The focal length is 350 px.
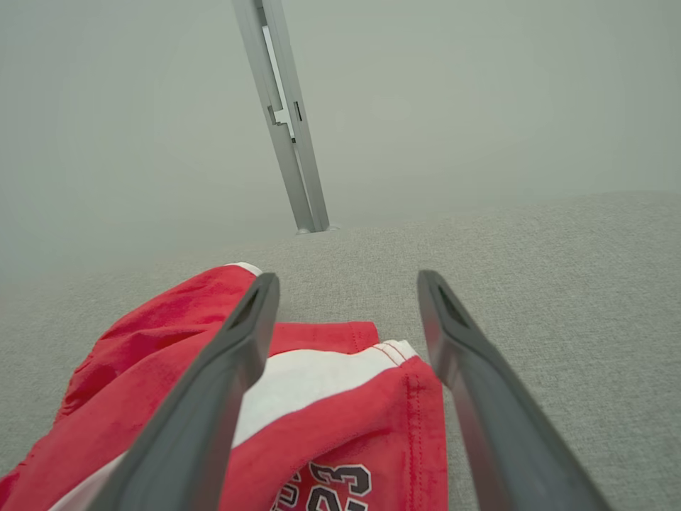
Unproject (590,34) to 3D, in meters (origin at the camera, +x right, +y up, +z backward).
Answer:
(0.411, 0.363, -0.562)

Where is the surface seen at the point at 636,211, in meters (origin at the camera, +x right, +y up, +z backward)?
(0.320, 0.048, -0.374)

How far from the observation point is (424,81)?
61.9cm

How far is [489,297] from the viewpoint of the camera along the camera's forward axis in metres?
0.284

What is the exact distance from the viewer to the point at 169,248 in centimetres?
84.2

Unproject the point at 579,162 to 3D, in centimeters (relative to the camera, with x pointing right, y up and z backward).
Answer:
(45.7, 17.6, -66.5)

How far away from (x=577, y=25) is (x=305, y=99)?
466mm

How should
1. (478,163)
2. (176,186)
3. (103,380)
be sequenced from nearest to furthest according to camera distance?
(103,380) < (478,163) < (176,186)

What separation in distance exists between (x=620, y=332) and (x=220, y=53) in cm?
70.4

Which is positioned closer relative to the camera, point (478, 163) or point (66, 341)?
point (66, 341)

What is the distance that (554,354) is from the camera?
22.8cm

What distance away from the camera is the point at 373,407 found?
169 millimetres

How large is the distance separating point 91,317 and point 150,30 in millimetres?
539

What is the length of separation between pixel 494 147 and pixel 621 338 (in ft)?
1.699

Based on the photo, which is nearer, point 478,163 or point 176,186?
point 478,163

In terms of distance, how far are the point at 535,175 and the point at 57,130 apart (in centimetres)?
98.7

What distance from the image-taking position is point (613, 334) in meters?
0.233

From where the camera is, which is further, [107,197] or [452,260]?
[107,197]

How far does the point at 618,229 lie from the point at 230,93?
64.3 centimetres

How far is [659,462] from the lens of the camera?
0.546 ft

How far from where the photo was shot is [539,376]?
216mm

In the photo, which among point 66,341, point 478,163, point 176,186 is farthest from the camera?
point 176,186

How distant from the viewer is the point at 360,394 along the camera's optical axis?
0.175 meters
